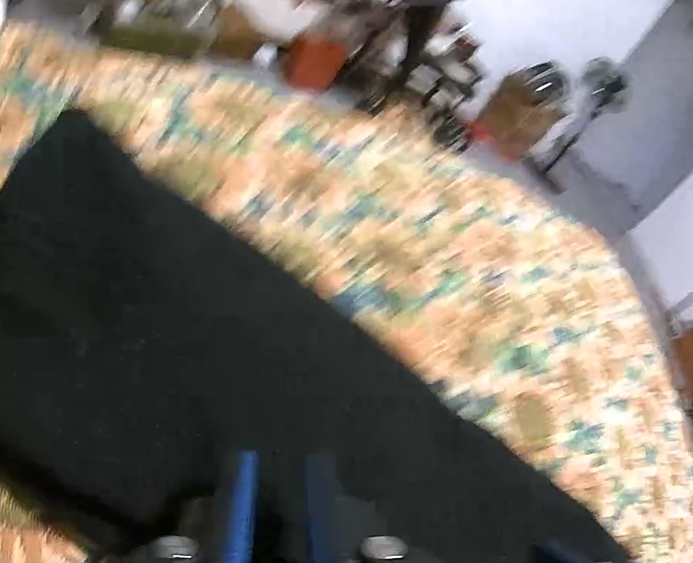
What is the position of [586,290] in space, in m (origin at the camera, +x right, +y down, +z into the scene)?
(0.283, 0.001, 0.466)

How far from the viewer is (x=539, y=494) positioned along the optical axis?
8.56 inches

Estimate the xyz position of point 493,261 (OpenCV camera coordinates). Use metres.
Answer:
(0.134, -0.021, 0.389)

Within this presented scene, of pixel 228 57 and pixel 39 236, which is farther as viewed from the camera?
pixel 228 57

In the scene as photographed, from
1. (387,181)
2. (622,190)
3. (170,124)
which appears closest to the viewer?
(170,124)

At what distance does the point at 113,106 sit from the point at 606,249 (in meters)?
0.671

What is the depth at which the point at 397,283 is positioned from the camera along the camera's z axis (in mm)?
286

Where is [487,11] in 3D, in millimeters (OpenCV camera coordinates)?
(822, -1494, 2029)

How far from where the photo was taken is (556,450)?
0.280m

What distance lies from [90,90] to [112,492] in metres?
0.279

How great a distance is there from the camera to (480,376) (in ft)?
0.903

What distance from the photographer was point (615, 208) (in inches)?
129.90

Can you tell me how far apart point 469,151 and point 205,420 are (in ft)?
7.656

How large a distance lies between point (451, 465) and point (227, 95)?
309 mm

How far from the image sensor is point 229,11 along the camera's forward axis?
1624 mm

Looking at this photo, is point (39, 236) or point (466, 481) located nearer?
point (39, 236)

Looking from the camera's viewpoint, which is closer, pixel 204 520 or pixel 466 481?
pixel 204 520

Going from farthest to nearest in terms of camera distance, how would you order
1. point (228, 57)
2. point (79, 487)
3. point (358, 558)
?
1. point (228, 57)
2. point (79, 487)
3. point (358, 558)

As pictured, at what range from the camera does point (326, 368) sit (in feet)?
0.608

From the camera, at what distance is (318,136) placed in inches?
13.69

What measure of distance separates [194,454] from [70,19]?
2.218 m

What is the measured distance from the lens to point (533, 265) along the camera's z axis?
42.4cm

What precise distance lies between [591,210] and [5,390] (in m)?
3.374
